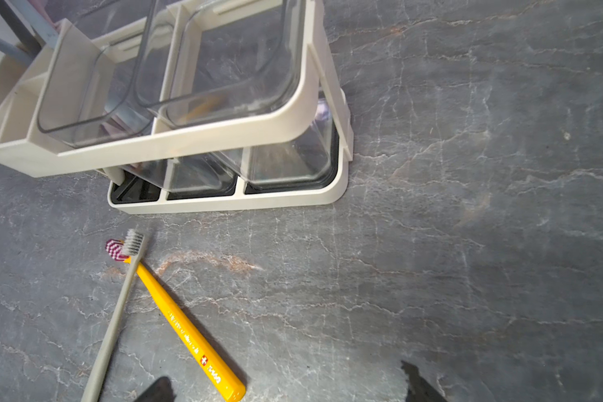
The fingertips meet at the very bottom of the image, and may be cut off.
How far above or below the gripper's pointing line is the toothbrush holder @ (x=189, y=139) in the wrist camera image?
up by 68 mm
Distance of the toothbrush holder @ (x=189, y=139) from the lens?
134 mm
